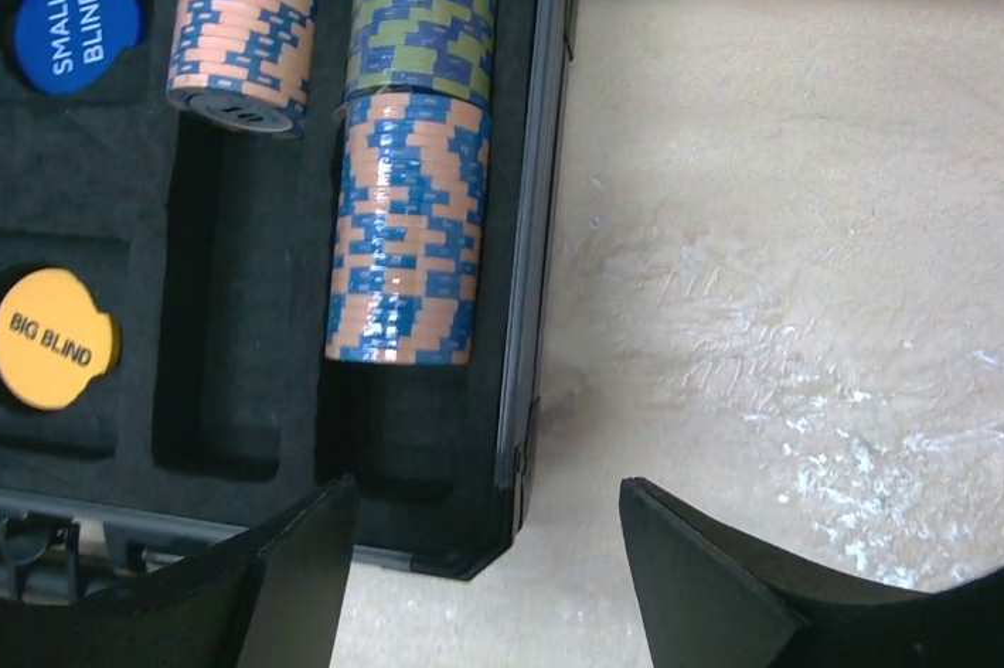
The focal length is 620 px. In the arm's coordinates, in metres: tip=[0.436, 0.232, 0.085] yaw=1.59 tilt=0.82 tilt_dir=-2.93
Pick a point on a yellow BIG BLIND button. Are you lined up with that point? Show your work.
Yellow BIG BLIND button: at (55, 338)
Where the gripper would land if lowered vertically: (502, 475)
Gap right in the picture ≈ -0.157 m
Gap up in the picture ≈ 0.040 m
Picture right, in the arm's axes = (cos(yaw), sin(yaw)) = (cos(1.59), sin(1.59)) = (-0.019, 1.000)
Picture up, in the arm's axes = (-sin(yaw), cos(yaw)) = (-1.000, -0.019)
Move = gap right * picture right + gap up * picture up = -0.157 * (-0.019, 1.000) + 0.040 * (-1.000, -0.019) = (-0.037, -0.158) m
New position = tip + move = (0.436, 0.232) + (-0.037, -0.158) = (0.399, 0.074) m
Distance to move = sqrt((-0.037)^2 + (-0.158)^2) = 0.162 m
Lined up (within 0.02 m)? 0.162 >= 0.02, so no
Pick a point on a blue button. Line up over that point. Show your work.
Blue button: at (80, 24)
Where the gripper would land if lowered vertically: (502, 475)
Gap right in the picture ≈ -0.147 m
Gap up in the picture ≈ 0.147 m
Picture right, in the arm's axes = (cos(yaw), sin(yaw)) = (cos(1.59), sin(1.59)) = (-0.019, 1.000)
Picture up, in the arm's axes = (-sin(yaw), cos(yaw)) = (-1.000, -0.019)
Move = gap right * picture right + gap up * picture up = -0.147 * (-0.019, 1.000) + 0.147 * (-1.000, -0.019) = (-0.144, -0.150) m
New position = tip + move = (0.436, 0.232) + (-0.144, -0.150) = (0.292, 0.082) m
Distance to move = sqrt((-0.144)^2 + (-0.150)^2) = 0.208 m
Already lined up (within 0.02 m)? 0.208 >= 0.02, so no
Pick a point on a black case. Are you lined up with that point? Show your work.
Black case: at (88, 183)
Where the gripper would land if lowered vertically: (502, 475)
Gap right in the picture ≈ -0.126 m
Gap up in the picture ≈ 0.086 m
Picture right, in the arm's axes = (cos(yaw), sin(yaw)) = (cos(1.59), sin(1.59)) = (-0.019, 1.000)
Picture up, in the arm's axes = (-sin(yaw), cos(yaw)) = (-1.000, -0.019)
Move = gap right * picture right + gap up * picture up = -0.126 * (-0.019, 1.000) + 0.086 * (-1.000, -0.019) = (-0.084, -0.128) m
New position = tip + move = (0.436, 0.232) + (-0.084, -0.128) = (0.352, 0.104) m
Distance to move = sqrt((-0.084)^2 + (-0.128)^2) = 0.153 m
Lined up (within 0.02 m)? 0.153 >= 0.02, so no
